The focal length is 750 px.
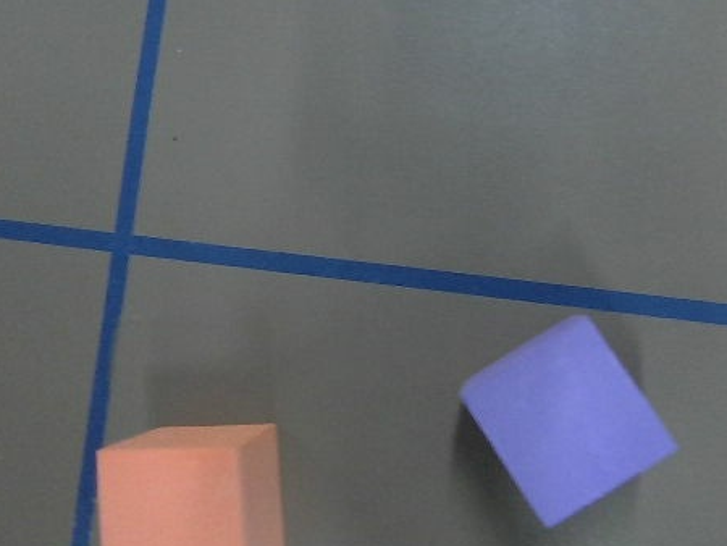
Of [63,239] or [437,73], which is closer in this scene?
[437,73]

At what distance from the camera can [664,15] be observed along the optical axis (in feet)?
1.123

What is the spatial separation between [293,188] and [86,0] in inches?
5.95

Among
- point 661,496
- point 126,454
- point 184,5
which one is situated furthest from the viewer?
point 184,5

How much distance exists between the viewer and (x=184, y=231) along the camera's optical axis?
0.380 m

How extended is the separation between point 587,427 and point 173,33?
27.7cm

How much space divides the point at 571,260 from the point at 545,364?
2.96 inches

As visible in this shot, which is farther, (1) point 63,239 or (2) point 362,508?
(1) point 63,239

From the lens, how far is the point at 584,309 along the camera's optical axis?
1.133 feet

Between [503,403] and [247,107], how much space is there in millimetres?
194

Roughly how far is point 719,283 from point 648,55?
0.368 ft

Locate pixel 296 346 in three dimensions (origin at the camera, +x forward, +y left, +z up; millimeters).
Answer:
(368, 32, -36)

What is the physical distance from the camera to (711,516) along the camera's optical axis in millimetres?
334

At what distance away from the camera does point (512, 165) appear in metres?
0.353

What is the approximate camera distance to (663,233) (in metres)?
0.340

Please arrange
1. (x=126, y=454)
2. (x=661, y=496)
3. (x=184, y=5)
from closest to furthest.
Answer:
(x=126, y=454) → (x=661, y=496) → (x=184, y=5)

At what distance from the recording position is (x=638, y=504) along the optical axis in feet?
1.114

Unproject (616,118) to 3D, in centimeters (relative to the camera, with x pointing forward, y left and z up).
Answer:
(34.5, -12.0, 7.3)

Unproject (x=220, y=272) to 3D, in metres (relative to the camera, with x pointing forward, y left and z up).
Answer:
(0.376, 0.071, 0.001)

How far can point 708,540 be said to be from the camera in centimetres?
33.4

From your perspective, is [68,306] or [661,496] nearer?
[661,496]

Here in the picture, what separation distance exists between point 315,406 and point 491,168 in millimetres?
143

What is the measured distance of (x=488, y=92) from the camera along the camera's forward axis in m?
0.355
